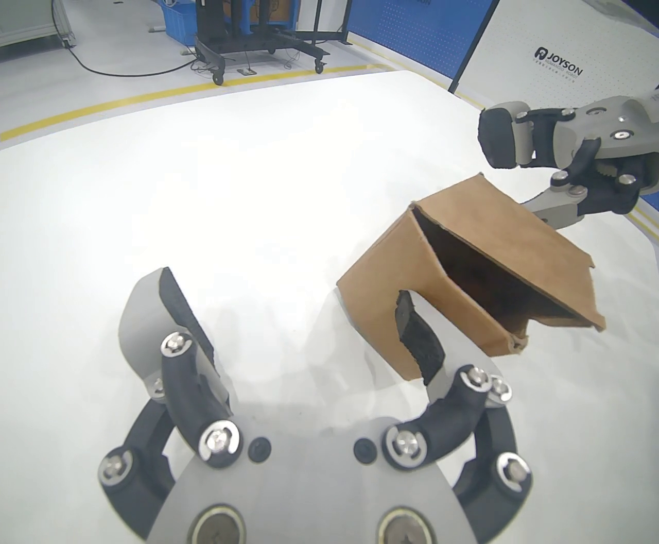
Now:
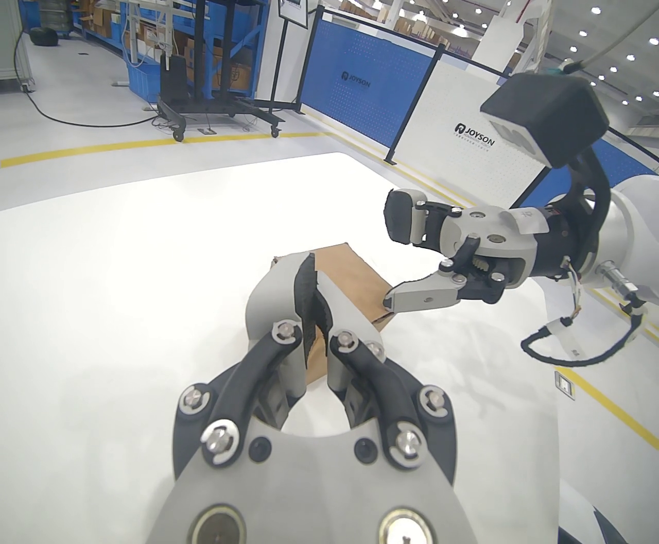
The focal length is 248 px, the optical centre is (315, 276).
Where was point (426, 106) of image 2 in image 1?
[499, 26]
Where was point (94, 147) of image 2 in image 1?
[137, 97]
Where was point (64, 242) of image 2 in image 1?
[109, 165]
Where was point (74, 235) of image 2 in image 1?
[119, 158]
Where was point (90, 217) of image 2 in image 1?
[135, 139]
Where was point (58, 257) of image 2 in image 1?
[104, 181]
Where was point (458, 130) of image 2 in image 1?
[538, 55]
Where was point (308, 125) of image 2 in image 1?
[355, 57]
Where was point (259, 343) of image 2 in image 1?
moved
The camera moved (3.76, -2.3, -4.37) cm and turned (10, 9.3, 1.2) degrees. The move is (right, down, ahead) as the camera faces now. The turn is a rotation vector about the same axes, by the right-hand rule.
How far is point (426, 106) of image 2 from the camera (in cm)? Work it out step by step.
In image 1: (499, 26)
Lens distortion: too large to triangulate
Estimated depth ≈ 253.4 cm
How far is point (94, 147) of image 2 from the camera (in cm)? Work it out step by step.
In image 1: (137, 97)
Lens distortion: too large to triangulate
Estimated depth ≈ 140.7 cm
